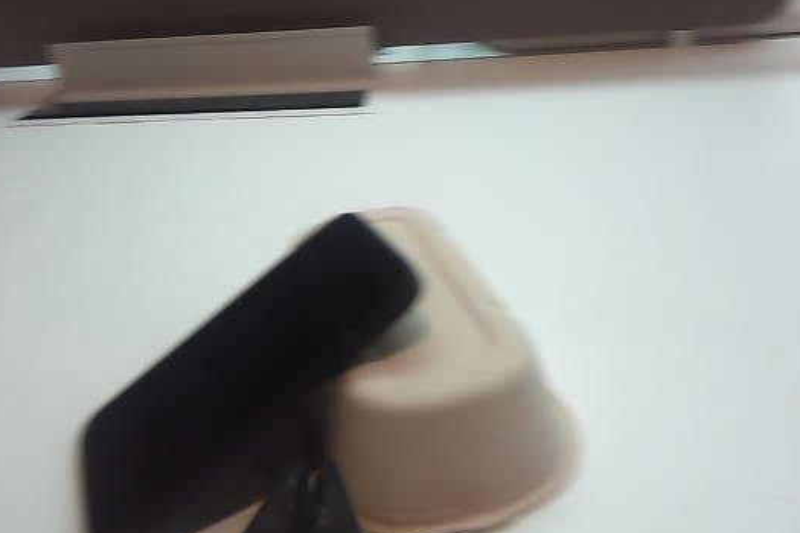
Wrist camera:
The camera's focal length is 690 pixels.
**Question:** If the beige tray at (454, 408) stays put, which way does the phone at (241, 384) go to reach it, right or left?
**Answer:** right

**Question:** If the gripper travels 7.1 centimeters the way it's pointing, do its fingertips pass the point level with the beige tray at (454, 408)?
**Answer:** no

